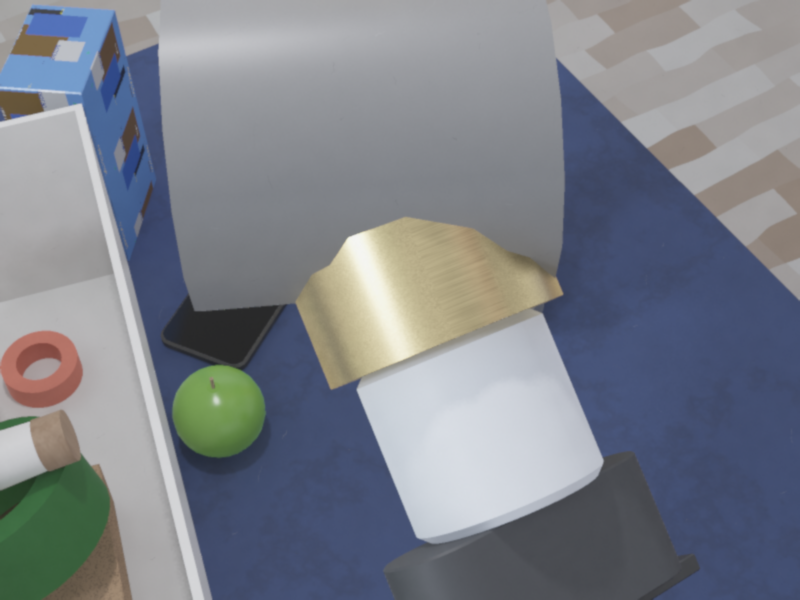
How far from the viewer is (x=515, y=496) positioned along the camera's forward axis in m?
0.39

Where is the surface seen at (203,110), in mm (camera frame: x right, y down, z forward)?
(-55, -53, 372)

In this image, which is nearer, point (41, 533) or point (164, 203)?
point (41, 533)

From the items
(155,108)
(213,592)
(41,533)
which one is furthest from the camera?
(155,108)

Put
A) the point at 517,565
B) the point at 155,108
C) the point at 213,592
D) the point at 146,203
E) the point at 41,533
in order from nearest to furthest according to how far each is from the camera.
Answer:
1. the point at 517,565
2. the point at 41,533
3. the point at 213,592
4. the point at 146,203
5. the point at 155,108

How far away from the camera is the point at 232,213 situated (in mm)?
378

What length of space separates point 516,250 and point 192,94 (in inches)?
4.08

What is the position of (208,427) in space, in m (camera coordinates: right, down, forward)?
(-0.125, 0.083, 0.871)

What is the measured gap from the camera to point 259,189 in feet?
1.23

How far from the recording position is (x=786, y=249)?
195.5cm

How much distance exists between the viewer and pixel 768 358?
951 millimetres

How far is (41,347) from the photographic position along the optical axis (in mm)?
953

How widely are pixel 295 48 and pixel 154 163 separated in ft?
2.40

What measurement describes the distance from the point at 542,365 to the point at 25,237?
638mm

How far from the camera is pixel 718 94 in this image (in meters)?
2.16

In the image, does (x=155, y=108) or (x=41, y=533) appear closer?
(x=41, y=533)

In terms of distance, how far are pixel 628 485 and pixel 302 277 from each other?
12.2 cm

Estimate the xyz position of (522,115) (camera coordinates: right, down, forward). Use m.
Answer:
(0.034, -0.052, 0.375)

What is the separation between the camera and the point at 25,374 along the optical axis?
3.133 ft

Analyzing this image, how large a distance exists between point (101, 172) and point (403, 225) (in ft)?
1.98

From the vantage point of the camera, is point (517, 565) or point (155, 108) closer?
point (517, 565)

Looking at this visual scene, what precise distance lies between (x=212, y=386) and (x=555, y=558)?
50.6 centimetres

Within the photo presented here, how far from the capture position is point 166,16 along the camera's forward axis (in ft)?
1.27
